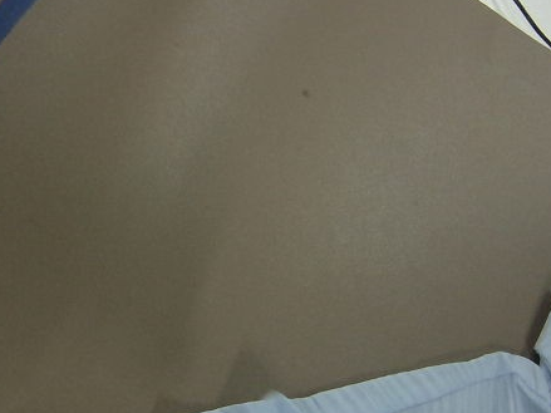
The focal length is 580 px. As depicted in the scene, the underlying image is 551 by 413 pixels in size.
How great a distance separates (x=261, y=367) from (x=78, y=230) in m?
0.085

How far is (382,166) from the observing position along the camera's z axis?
27.2cm

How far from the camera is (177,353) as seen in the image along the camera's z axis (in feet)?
0.692

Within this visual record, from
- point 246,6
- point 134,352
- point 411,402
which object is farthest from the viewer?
point 246,6

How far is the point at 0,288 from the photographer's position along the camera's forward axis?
0.630ft

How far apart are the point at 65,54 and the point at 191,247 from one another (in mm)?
91

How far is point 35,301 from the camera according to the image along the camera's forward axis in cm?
19.5

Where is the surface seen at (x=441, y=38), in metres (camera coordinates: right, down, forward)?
(0.086, -0.088, 0.311)

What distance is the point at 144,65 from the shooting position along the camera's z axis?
237mm

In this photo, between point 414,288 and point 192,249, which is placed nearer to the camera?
point 192,249

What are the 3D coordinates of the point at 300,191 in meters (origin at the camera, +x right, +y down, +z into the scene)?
(0.011, -0.006, 0.251)

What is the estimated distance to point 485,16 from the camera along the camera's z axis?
0.329 meters

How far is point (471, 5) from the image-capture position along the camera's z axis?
1.073 ft

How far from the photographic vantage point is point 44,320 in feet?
0.640

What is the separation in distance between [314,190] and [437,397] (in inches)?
3.91

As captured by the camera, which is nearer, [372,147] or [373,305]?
[373,305]

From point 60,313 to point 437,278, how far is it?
0.529ft

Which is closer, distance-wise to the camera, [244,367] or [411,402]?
[244,367]

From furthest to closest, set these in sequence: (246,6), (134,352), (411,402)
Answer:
(246,6), (411,402), (134,352)

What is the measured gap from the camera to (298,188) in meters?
0.250

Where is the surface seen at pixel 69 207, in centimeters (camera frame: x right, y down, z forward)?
(-7.5, 0.1, 20.9)

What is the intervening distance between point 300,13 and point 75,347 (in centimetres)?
18.1

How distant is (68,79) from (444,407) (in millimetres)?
202
